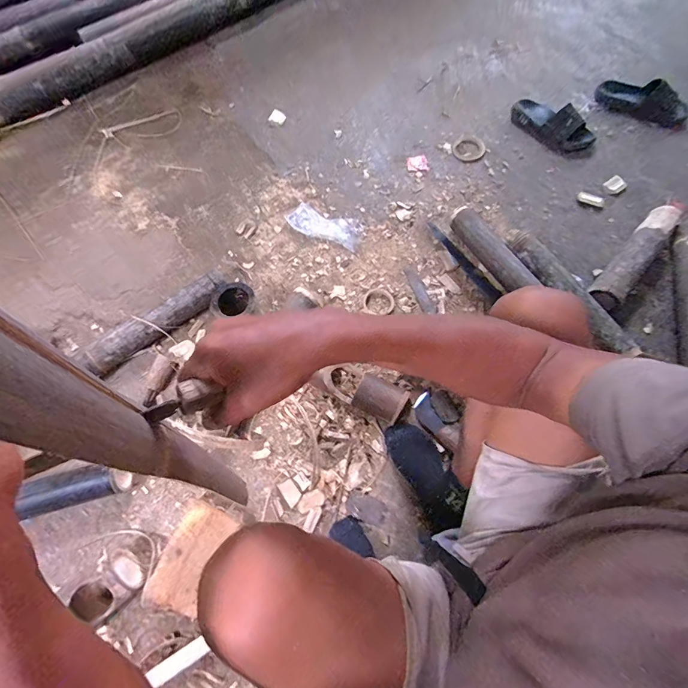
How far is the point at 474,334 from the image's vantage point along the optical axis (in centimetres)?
32.0

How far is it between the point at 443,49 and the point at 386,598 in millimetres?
1449

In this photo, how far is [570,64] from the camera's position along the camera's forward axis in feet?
3.657

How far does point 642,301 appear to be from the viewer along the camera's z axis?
808 millimetres

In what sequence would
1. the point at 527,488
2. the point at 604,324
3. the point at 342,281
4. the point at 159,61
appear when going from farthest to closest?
the point at 159,61 → the point at 342,281 → the point at 604,324 → the point at 527,488

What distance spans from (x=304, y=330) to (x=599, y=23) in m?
1.510

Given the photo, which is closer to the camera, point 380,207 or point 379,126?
point 380,207

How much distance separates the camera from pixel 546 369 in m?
0.306

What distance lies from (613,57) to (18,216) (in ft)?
5.990

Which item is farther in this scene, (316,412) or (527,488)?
(316,412)

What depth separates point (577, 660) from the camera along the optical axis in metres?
0.196

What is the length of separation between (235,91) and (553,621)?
4.917 ft

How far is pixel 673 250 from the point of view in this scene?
84.4cm

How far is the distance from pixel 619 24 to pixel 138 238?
157.9cm

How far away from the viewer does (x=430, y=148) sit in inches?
41.76

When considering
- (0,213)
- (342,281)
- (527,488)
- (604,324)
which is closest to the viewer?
(527,488)

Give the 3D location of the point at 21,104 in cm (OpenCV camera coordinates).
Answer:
(-102.0, -75.8, 114.5)

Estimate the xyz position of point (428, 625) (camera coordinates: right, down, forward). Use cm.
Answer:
(9.0, 30.2, 38.8)

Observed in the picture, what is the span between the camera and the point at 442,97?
1105 millimetres

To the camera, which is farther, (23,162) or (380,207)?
(23,162)

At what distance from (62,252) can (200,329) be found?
18.94 inches

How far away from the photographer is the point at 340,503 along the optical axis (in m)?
0.731

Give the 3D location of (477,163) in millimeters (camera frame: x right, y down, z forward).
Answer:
(379, -513, 1028)
